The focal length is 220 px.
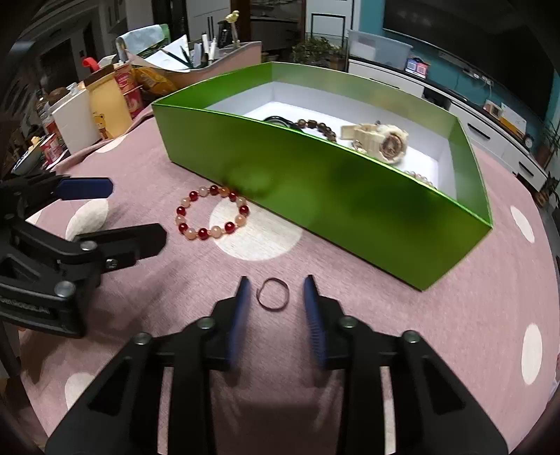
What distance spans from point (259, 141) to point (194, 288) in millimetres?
101

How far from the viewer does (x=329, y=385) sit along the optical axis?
9.2cm

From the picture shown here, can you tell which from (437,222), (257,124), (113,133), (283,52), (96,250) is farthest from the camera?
(283,52)

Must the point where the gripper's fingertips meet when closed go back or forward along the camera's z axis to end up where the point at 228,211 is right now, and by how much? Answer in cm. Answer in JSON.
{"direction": "forward", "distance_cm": 3.9}

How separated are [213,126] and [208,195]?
66 millimetres

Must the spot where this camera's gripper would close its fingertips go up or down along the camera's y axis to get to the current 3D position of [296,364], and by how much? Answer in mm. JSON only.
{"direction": "down", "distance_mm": 39}

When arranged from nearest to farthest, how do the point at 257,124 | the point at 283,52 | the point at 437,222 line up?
1. the point at 437,222
2. the point at 257,124
3. the point at 283,52

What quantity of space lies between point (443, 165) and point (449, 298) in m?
0.156

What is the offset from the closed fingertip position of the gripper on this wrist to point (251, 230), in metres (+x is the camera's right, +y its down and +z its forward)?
(-0.020, -0.034, 0.028)

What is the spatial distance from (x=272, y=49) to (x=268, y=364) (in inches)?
144.56

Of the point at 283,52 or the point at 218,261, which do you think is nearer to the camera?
the point at 218,261

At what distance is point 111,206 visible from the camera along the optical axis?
17.8 centimetres

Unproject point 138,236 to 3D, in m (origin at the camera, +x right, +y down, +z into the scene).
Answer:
(-0.068, 0.005, 0.090)

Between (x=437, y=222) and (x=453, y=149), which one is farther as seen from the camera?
(x=453, y=149)

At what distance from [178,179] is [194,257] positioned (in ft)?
0.314

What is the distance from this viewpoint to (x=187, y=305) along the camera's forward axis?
122 millimetres

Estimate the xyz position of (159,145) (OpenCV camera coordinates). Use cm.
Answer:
(-15.9, -11.0, 24.5)

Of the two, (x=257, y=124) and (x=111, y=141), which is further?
(x=111, y=141)

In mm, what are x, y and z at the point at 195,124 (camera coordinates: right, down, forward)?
(-62, -78, 142)

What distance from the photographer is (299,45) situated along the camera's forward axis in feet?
4.411

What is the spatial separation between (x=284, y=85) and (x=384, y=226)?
11.06 inches

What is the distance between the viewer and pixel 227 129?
12.8 centimetres

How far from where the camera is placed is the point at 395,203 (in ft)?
0.306

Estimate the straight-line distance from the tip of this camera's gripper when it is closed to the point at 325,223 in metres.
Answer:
0.050

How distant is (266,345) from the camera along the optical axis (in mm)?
108

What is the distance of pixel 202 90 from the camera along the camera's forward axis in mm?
200

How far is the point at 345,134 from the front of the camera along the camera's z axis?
23.0cm
